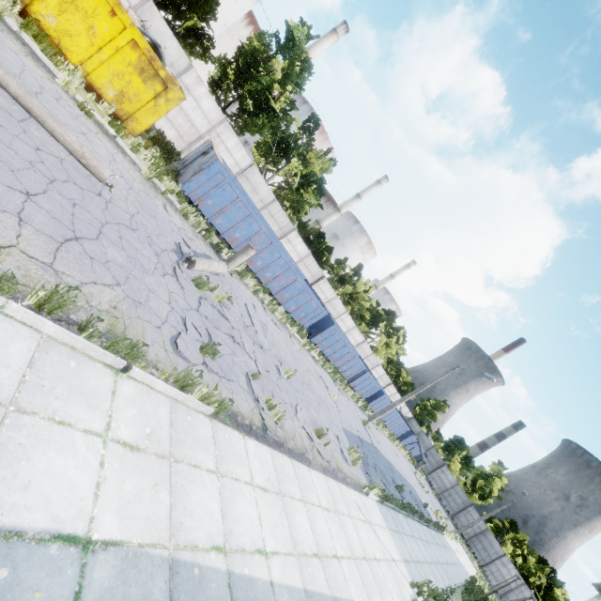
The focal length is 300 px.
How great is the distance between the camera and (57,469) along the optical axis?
2.83 m

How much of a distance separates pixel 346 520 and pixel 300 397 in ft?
13.6

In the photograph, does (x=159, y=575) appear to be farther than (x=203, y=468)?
No

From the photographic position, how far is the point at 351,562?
711 cm

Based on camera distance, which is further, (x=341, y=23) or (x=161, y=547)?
(x=341, y=23)

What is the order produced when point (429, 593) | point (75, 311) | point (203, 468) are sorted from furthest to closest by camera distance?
point (429, 593) > point (203, 468) > point (75, 311)

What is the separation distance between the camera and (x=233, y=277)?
509 inches

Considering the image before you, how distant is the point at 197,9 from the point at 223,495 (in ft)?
81.1

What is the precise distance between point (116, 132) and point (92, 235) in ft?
22.0

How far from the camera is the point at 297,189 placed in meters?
24.0

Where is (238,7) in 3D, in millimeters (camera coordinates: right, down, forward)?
(-8079, -37964, 38875)

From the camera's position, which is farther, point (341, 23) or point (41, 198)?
point (341, 23)

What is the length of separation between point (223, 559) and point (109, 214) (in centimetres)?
670

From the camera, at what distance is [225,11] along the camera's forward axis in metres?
38.4

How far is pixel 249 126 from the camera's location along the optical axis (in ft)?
70.6

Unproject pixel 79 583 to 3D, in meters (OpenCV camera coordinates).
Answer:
(-1.83, 2.34, 2.48)

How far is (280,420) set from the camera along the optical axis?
8.02 meters

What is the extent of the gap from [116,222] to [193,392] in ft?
13.8

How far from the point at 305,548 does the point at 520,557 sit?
53.9 m

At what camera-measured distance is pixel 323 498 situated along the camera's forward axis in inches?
310

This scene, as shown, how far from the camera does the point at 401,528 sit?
13.5 m

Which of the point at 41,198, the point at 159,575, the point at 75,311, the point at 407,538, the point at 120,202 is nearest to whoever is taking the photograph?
the point at 159,575

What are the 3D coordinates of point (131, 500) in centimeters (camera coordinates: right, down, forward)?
(-184, 218, 329)
